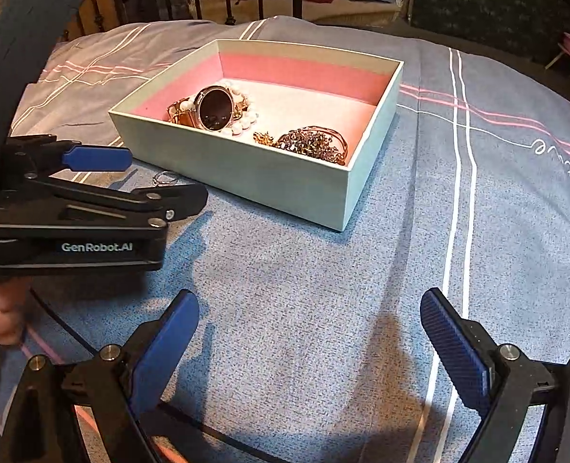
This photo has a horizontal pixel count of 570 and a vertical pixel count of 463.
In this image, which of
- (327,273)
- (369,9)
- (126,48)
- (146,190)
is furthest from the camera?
(369,9)

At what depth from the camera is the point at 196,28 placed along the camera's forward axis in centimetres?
44.9

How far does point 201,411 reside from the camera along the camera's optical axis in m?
0.12

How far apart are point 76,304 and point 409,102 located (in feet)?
1.06

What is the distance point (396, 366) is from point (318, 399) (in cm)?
4.0

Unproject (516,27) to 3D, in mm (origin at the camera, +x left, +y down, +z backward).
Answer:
(-1893, -1655, -1408)

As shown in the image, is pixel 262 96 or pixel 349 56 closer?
pixel 349 56

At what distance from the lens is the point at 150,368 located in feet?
0.24

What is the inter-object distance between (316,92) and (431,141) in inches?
4.72

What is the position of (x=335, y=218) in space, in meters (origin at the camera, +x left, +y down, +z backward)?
(-0.028, -0.007, -0.163)

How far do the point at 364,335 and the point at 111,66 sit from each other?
0.55 meters

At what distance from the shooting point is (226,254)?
0.546ft

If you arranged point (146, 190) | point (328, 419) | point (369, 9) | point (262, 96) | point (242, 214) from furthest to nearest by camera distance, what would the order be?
point (369, 9)
point (262, 96)
point (242, 214)
point (146, 190)
point (328, 419)

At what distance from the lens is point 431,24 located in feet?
5.45

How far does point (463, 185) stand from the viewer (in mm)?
185

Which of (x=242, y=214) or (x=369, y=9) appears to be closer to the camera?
(x=242, y=214)

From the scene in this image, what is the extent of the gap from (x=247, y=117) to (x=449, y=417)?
10.12 inches

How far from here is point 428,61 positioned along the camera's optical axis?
1.010 ft

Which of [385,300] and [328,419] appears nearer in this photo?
[328,419]

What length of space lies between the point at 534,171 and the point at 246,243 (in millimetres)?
251

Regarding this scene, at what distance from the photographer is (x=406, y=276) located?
0.15m

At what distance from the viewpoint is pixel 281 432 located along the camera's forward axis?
0.11 m

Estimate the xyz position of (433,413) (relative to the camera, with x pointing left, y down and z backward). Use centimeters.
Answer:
(-6.6, 8.6, -10.5)
